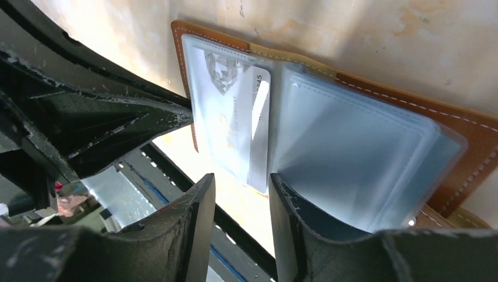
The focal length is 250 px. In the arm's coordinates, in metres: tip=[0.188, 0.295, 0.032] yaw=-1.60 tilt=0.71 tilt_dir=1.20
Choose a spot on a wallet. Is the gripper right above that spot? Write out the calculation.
Wallet: pixel (360, 140)
Spot straight below the gripper: (256, 165)
Error right in the picture ~ 0.055 m
Error up in the picture ~ 0.050 m
Picture right, in the arm's axes = (cos(yaw), sin(yaw)) = (cos(-1.60), sin(-1.60)) = (-0.029, -1.000)
Picture up, in the arm's axes = (-sin(yaw), cos(yaw)) = (1.000, -0.029)
Move = error right * picture right + error up * picture up = 0.055 * (-0.029, -1.000) + 0.050 * (1.000, -0.029) = (0.048, -0.056) m
Goal = tip + move = (0.188, 0.295) + (0.048, -0.056) = (0.236, 0.239) m
Distance to move = sqrt(0.048**2 + (-0.056)**2) = 0.074 m
Lined up (within 0.02 m)? 0.074 >= 0.02, so no
